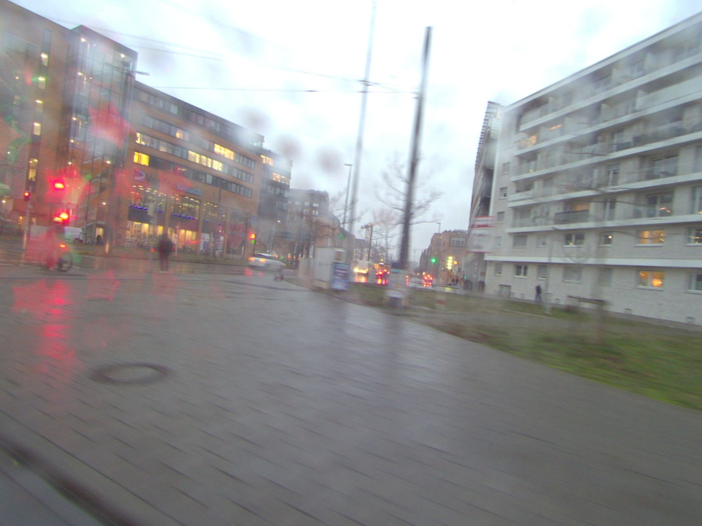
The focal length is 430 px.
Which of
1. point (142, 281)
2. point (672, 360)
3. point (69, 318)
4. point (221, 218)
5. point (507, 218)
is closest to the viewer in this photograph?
point (69, 318)

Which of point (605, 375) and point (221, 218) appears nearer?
point (605, 375)

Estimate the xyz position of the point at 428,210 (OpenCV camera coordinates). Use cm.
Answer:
(289, -184, 1584)

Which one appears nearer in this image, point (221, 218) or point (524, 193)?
point (524, 193)

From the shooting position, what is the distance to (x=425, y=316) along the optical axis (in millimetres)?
12667

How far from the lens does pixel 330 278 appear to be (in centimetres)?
1865

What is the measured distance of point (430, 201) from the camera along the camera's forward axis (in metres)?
17.2

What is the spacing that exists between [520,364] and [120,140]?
31.0 metres

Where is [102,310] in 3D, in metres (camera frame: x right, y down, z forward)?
(-4.50, 0.85, 8.07)

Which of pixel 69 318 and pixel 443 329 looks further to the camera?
pixel 443 329

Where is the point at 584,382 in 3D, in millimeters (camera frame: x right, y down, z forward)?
(3368, 1652, 6034)

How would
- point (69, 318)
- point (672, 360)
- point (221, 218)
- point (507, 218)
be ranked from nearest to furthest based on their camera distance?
point (69, 318)
point (672, 360)
point (221, 218)
point (507, 218)

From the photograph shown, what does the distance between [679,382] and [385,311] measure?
7091mm

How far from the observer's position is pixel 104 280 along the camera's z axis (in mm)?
13812

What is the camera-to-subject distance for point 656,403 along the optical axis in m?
5.35

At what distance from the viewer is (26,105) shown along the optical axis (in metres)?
11.1

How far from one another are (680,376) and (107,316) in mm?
10335

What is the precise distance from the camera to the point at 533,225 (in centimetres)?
4348

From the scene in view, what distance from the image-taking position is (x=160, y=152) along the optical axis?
7817cm

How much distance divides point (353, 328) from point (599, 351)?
16.8 ft

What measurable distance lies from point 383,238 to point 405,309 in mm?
21462

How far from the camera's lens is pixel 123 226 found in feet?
242

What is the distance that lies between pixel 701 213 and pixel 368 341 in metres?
31.0
